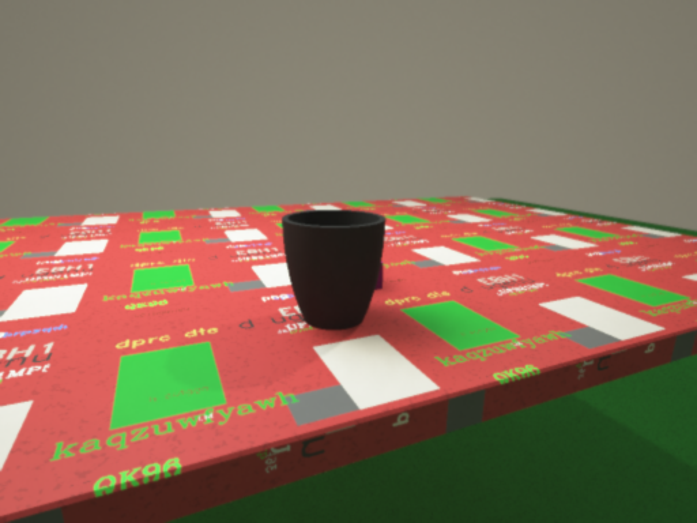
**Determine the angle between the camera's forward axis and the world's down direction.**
74 deg

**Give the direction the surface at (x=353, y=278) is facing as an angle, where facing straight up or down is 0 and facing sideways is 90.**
81 deg

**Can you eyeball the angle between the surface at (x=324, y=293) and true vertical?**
12 deg

